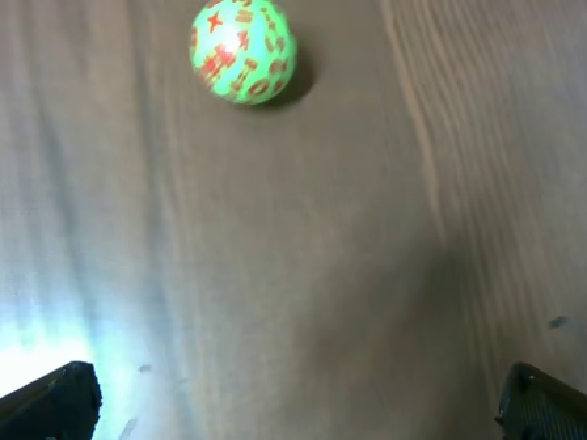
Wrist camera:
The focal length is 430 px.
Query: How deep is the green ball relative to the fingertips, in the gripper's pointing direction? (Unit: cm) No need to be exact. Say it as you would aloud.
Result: twenty centimetres
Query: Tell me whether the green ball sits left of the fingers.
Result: yep
